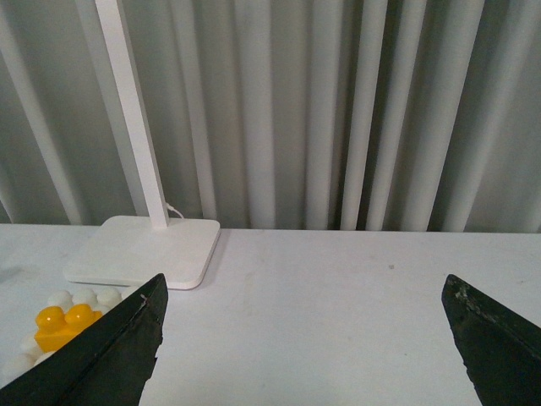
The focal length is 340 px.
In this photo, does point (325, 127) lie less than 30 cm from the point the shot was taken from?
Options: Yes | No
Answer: No
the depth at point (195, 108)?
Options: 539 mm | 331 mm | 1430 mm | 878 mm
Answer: 539 mm
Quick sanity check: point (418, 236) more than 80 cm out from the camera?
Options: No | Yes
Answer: No
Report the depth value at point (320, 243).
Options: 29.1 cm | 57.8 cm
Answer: 57.8 cm
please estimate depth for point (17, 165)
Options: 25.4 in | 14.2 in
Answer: 25.4 in
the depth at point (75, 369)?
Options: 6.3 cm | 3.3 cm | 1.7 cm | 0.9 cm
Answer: 6.3 cm
